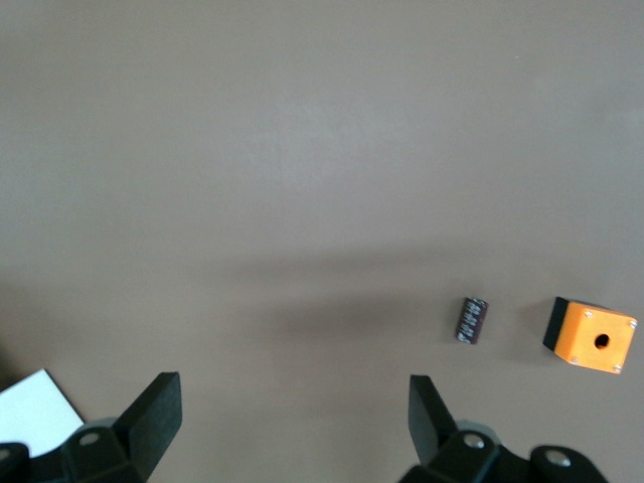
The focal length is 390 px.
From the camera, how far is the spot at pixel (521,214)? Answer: Estimated at 21.7 inches.
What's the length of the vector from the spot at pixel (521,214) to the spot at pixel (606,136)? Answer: My estimate is 6.1 inches.
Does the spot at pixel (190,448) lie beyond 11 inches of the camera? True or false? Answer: true
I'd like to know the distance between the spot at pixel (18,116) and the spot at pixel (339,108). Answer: Estimated: 17.6 inches.
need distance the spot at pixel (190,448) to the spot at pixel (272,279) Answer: Roughly 11.8 inches in a straight line.
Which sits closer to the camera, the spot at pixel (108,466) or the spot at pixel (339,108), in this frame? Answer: The spot at pixel (108,466) is closer to the camera.
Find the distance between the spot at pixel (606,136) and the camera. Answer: I'd say 21.1 inches.
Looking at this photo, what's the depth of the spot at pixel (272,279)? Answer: Somewhere near 22.2 inches.
